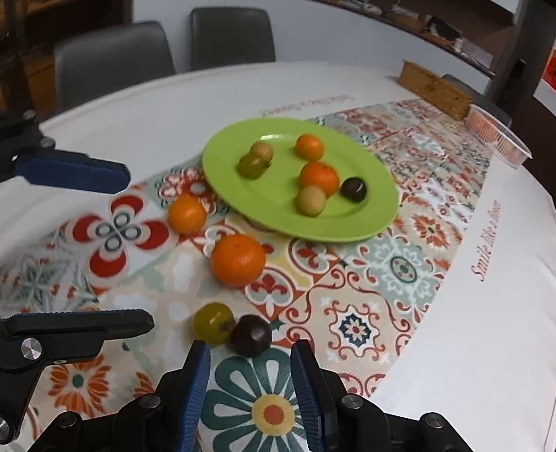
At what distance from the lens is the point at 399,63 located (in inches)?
62.29

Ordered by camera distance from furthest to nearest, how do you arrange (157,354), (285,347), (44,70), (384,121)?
(44,70) > (384,121) > (285,347) > (157,354)

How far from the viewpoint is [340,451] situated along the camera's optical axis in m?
0.059

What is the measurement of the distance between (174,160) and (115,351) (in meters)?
0.223

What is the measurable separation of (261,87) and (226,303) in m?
0.464

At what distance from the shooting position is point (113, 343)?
0.162 meters

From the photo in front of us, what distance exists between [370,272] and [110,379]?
22.8cm

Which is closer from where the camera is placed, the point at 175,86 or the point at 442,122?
the point at 175,86

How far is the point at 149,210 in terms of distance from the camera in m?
0.251

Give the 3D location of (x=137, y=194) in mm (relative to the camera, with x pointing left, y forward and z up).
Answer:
(140, 263, 35)

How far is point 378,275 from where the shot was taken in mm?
249

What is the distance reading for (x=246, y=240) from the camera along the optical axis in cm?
20.4

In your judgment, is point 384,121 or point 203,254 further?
point 384,121

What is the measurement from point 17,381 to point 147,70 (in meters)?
0.950

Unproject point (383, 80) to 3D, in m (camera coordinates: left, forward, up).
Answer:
(-0.363, 0.838, 0.505)

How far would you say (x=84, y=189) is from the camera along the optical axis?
0.117 metres

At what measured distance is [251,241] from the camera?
0.205 meters
